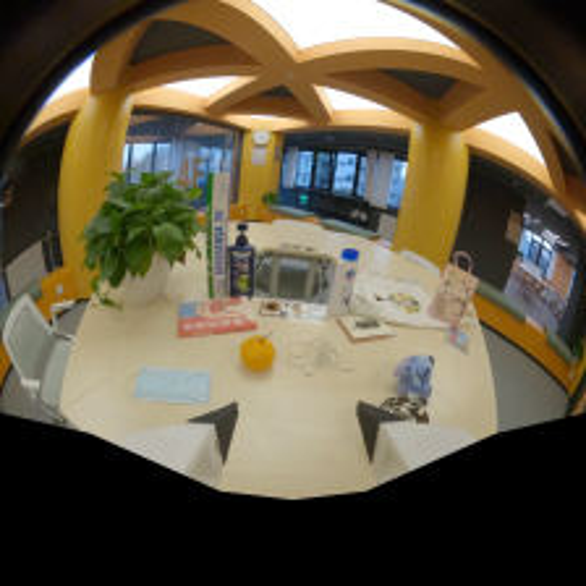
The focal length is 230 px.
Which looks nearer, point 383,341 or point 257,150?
point 383,341

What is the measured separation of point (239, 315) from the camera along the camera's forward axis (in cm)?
61.8

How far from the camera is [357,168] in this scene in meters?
4.607

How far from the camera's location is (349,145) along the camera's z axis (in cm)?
435.1

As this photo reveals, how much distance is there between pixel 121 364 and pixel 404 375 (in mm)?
631

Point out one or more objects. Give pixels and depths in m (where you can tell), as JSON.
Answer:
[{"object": "toy", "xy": [414, 375], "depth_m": 0.411}, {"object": "cable", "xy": [315, 351]}, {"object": "table", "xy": [302, 393], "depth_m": 0.429}]

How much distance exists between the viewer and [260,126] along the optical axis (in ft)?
12.475

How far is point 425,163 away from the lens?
2.134 metres

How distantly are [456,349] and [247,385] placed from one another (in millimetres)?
646

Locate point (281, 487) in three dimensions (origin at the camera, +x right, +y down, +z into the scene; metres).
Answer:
(-0.018, 0.294, 0.252)

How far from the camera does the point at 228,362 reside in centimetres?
48.1

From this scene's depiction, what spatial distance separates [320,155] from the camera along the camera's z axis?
509.7 centimetres

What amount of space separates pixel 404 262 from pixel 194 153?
3953mm

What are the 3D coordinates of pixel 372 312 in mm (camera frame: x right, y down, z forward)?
(255, 58, 701)

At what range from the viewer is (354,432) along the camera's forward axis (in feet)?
1.163

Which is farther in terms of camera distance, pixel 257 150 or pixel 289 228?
pixel 257 150

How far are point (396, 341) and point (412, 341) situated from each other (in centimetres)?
5.7

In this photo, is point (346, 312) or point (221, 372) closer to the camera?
point (221, 372)
